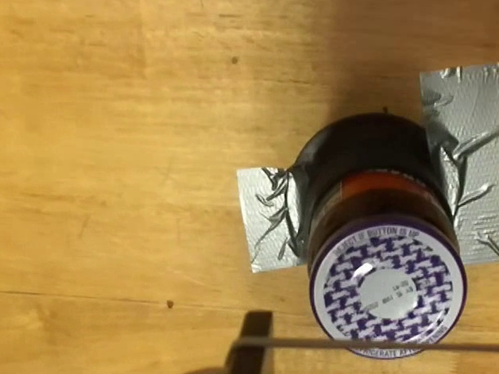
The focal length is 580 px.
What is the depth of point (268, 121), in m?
0.349
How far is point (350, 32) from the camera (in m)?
0.327
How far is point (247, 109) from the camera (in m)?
0.347
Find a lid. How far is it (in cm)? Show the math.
Location: (386, 267)
Endpoints: (311, 279), (465, 279)
Size in the image = 465 - 311 = 154 px
Real size ≈ 6.2 cm
Depth = focal length * real size / size in the image = 580 * 6.2 / 154 = 23.4 cm
